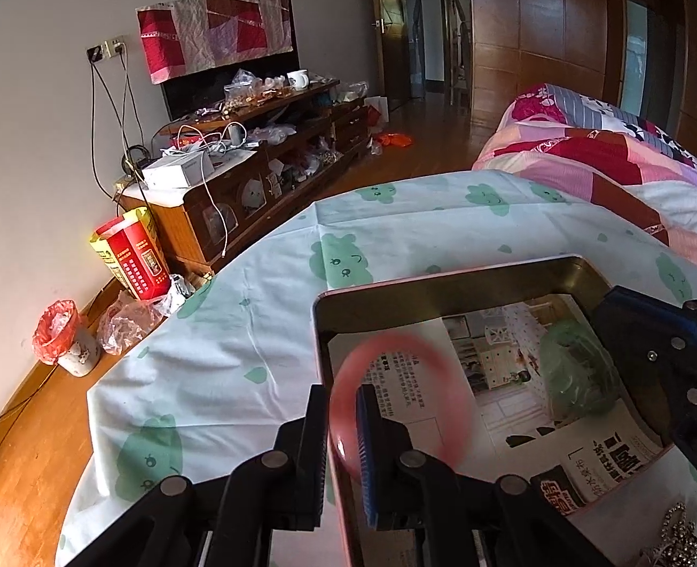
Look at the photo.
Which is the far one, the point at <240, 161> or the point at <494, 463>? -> the point at <240, 161>
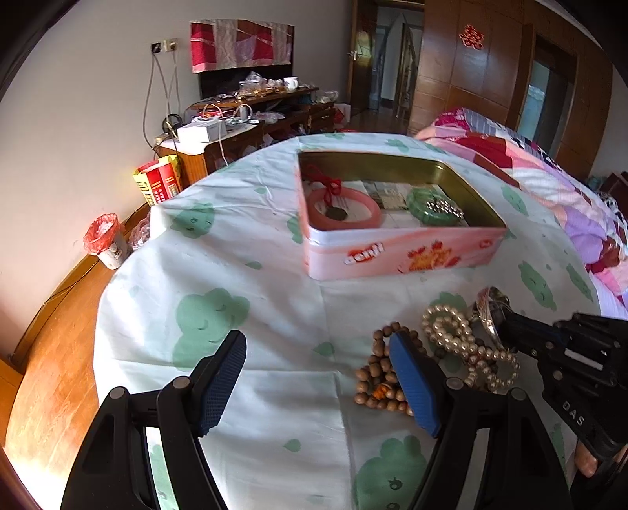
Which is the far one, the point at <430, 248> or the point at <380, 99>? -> the point at <380, 99>
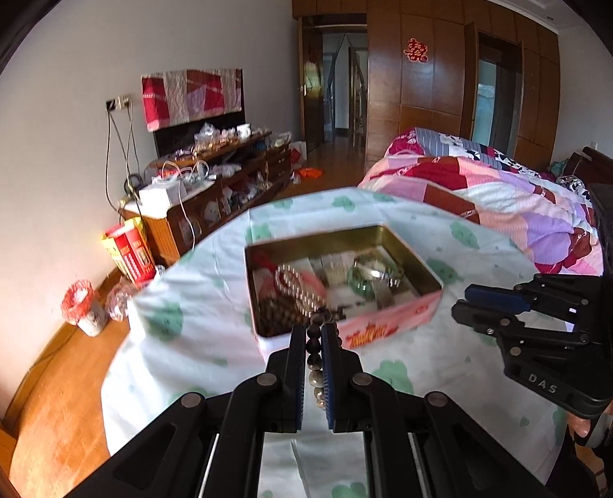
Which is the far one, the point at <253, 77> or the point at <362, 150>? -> the point at <362, 150>
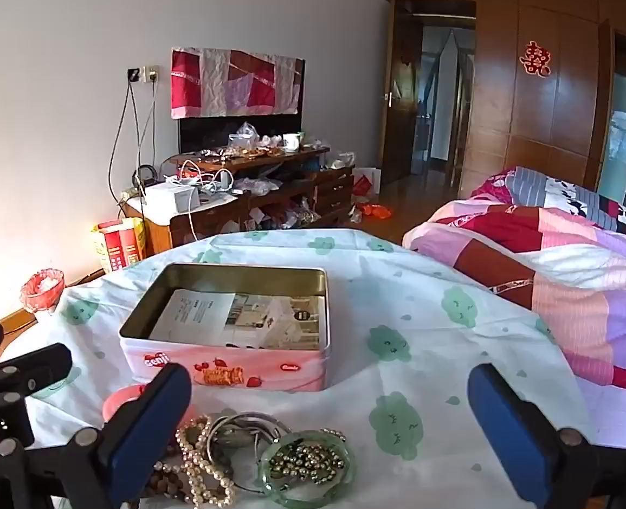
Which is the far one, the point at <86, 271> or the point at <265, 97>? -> the point at <265, 97>
